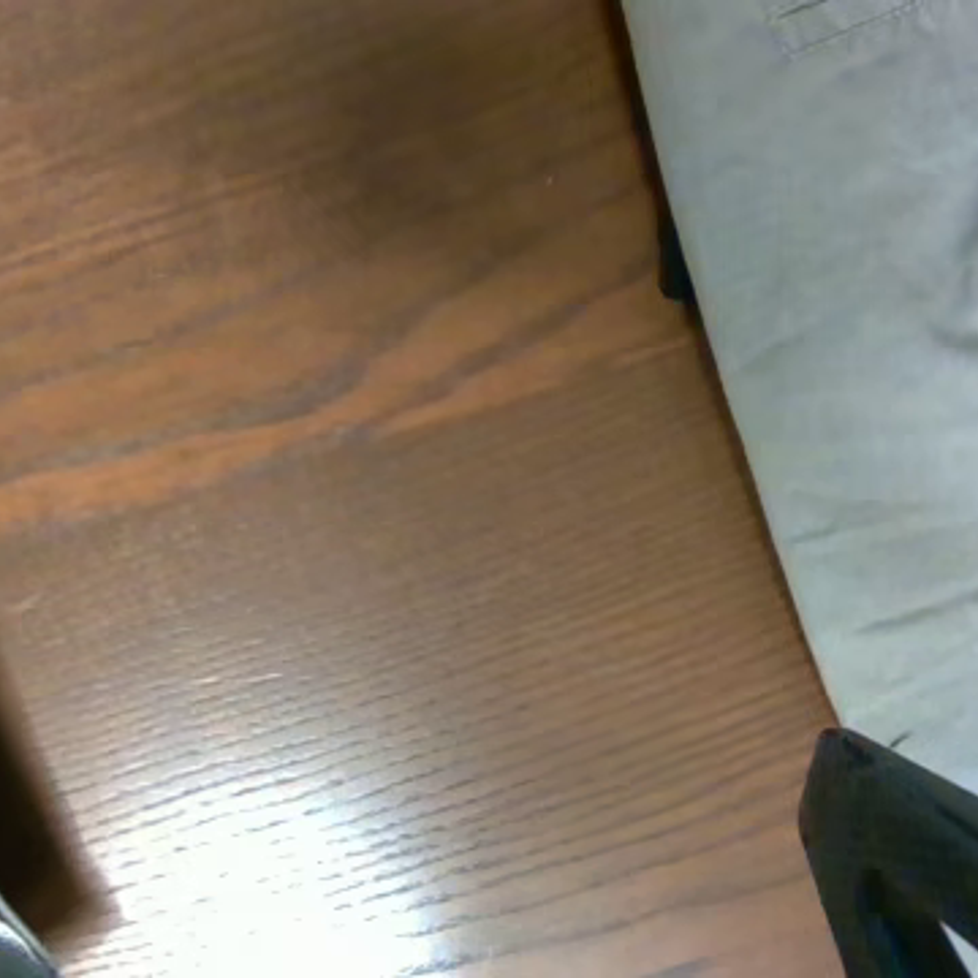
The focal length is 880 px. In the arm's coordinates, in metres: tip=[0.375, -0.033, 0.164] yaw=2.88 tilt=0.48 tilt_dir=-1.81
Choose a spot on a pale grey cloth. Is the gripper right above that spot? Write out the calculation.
Pale grey cloth: pixel (952, 161)
Going straight down, the gripper lands at: (369, 628)
Error right in the image ~ 0.150 m
Error up in the image ~ 0.126 m
Image right, in the arm's axes = (cos(yaw), sin(yaw)) = (cos(2.88), sin(2.88)) = (-0.966, 0.259)
Image up, in the arm's axes = (-sin(yaw), cos(yaw)) = (-0.259, -0.966)
Move = error right * image right + error up * image up = 0.150 * (-0.966, 0.259) + 0.126 * (-0.259, -0.966) = (-0.178, -0.083) m
New position = tip + move = (0.375, -0.033) + (-0.178, -0.083) = (0.197, -0.116) m
Length of the move = sqrt((-0.178)**2 + (-0.083)**2) = 0.196 m
Lined up (within 0.02 m)? 0.196 >= 0.02, so no
